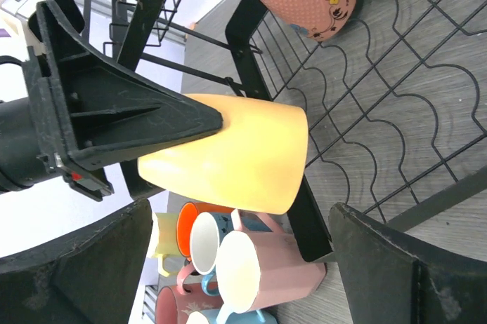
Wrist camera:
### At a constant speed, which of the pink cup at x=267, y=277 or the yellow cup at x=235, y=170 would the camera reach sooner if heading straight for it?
The yellow cup.

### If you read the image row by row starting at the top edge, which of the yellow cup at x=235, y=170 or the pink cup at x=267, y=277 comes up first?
The yellow cup.

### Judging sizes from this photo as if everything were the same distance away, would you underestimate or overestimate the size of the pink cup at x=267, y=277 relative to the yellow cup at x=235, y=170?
Underestimate.

